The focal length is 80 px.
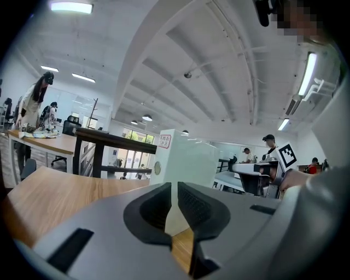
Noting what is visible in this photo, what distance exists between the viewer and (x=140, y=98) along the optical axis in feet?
16.070

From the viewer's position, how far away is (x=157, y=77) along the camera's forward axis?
304.5 cm

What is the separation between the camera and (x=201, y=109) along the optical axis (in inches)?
188.19

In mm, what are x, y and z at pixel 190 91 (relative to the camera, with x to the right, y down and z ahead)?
(770, -2462, 3723)

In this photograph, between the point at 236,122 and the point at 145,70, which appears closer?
the point at 145,70

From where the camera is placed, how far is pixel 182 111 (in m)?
5.797

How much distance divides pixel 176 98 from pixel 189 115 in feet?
6.814

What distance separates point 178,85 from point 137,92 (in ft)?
8.103

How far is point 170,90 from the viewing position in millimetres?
3915

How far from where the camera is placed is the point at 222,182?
104.8cm

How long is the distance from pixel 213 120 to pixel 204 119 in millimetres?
711

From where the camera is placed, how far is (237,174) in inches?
47.22

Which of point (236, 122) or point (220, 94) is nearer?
point (220, 94)

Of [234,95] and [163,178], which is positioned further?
[234,95]

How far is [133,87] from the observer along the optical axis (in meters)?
3.734

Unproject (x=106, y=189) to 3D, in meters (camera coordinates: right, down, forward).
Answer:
(-0.358, 0.253, 0.326)

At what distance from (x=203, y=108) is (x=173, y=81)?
2.581m
